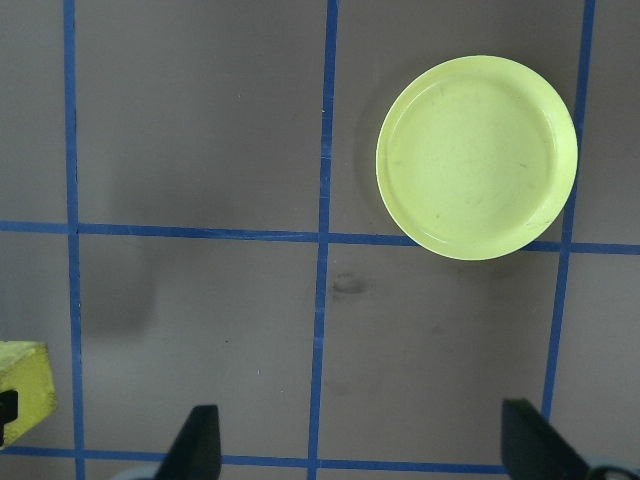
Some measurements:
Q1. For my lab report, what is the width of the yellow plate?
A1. Around 7.4 inches, I'd say.

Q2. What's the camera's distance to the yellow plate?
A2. The depth is 17.3 inches.

